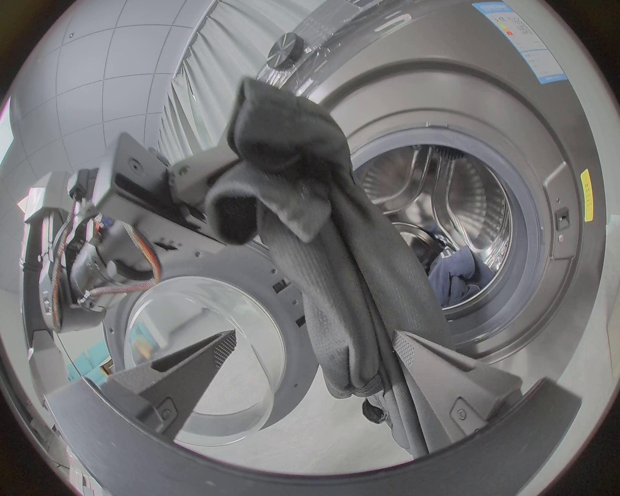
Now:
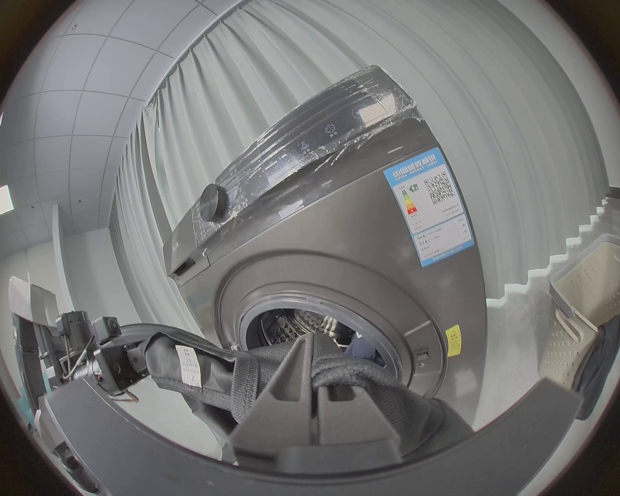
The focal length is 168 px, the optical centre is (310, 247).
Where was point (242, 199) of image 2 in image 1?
[327, 30]
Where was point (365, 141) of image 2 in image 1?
out of view
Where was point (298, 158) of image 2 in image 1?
out of view
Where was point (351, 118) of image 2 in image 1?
out of view
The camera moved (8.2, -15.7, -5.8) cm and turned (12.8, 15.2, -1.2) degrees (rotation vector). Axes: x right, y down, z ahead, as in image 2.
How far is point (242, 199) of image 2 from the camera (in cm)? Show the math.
In image 1: (327, 30)
Lens distortion: too large to triangulate
Estimated depth ~ 21.5 cm
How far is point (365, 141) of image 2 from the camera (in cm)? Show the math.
In image 1: out of view, so can't triangulate
Estimated depth ~ 15.1 cm
